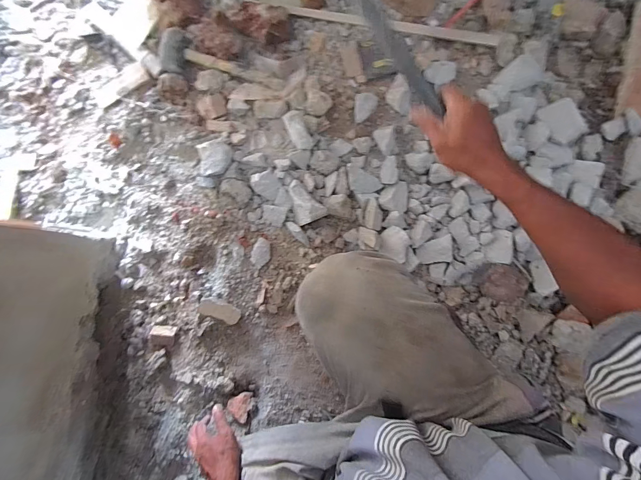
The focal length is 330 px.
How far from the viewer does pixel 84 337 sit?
27.90 inches

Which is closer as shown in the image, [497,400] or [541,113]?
[497,400]

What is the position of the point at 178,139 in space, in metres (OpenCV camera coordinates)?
(-0.349, -0.248, 0.803)

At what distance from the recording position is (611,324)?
29.2 centimetres

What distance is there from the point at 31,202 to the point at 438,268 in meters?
1.005

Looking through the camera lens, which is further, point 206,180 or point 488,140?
point 206,180

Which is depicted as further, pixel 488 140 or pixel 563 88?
pixel 563 88

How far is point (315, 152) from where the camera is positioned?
753 mm

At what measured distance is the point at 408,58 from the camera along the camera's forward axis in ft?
2.344

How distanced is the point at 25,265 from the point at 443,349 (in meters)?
0.699

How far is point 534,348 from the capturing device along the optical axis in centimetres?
67.2

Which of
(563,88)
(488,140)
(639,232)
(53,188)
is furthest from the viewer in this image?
(53,188)

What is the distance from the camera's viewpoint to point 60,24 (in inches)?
33.91

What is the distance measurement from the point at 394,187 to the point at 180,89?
572 mm

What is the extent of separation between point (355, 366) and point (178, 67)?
80.0cm

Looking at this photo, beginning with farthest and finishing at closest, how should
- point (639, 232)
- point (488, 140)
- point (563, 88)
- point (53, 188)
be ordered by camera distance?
point (53, 188)
point (563, 88)
point (639, 232)
point (488, 140)

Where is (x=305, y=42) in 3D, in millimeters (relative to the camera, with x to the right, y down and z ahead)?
(-36, -466, 773)

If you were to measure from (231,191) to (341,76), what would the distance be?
1.228 ft

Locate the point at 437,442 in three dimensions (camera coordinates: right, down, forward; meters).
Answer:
(0.112, 0.193, 0.311)

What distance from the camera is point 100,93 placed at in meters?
0.825

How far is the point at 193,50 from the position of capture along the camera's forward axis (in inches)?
31.30

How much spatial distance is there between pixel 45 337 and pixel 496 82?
1051 millimetres

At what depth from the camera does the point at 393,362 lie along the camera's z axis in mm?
365
